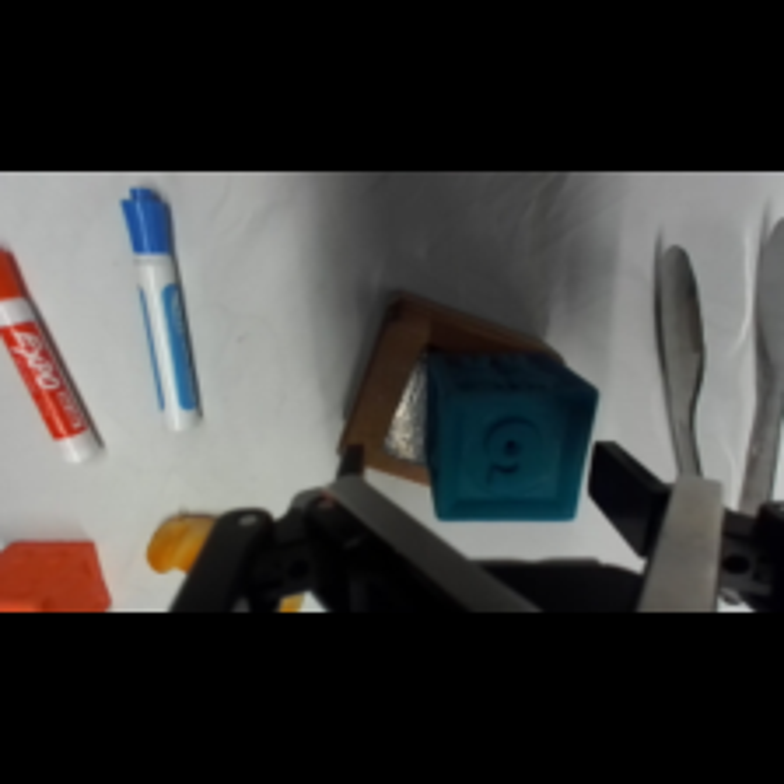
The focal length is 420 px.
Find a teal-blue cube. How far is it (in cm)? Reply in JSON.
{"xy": [509, 435], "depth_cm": 16.9}
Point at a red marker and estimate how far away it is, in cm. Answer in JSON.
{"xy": [22, 334], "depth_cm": 22.0}
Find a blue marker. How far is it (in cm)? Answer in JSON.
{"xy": [148, 218], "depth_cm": 20.0}
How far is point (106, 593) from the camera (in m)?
0.295
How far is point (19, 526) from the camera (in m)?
0.277
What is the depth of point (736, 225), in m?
0.210
